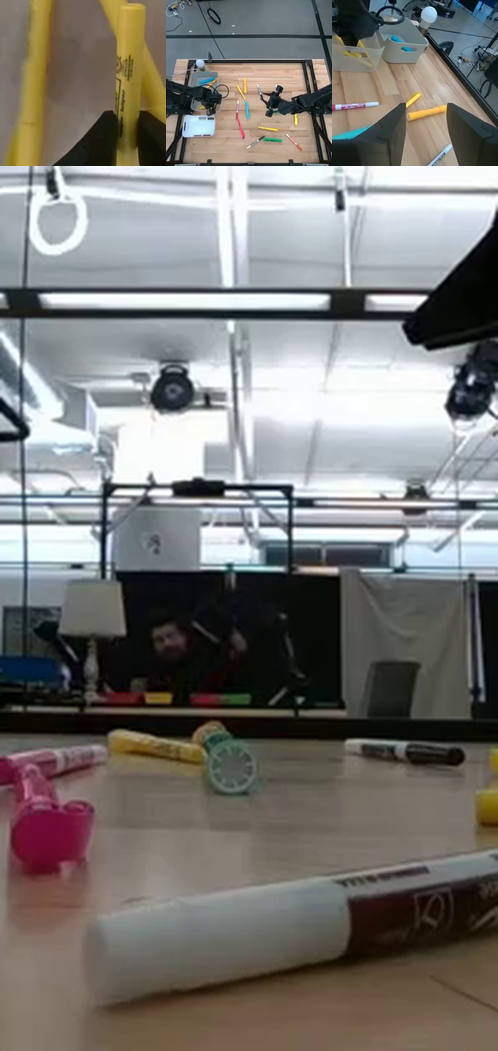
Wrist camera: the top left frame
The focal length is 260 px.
In this picture, how far from the camera is the yellow marker near (x=126, y=71)? Use cm. Leave out the unit. Answer: 9
Estimate how far from the lens pixel (x=156, y=114) is. Use cm. Leave out the unit. Answer: 10
Pixel (x=72, y=47) is how far from the camera? Use cm. Leave out the unit. Answer: 12
